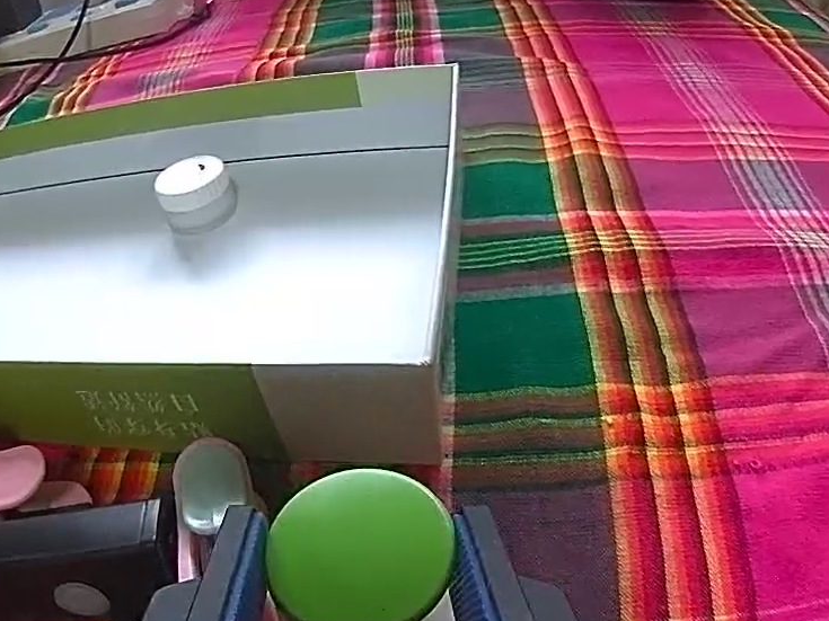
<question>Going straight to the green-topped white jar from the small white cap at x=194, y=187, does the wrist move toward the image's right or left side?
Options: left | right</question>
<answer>right</answer>
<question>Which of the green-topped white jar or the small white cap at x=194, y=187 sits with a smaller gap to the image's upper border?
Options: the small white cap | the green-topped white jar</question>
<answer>the small white cap</answer>
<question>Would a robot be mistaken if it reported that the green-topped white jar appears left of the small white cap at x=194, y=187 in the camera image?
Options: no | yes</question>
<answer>yes</answer>
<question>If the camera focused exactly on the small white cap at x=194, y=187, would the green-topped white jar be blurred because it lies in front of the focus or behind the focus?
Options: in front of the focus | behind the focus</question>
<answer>in front of the focus</answer>
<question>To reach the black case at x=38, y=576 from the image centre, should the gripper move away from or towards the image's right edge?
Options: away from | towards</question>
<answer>away from</answer>
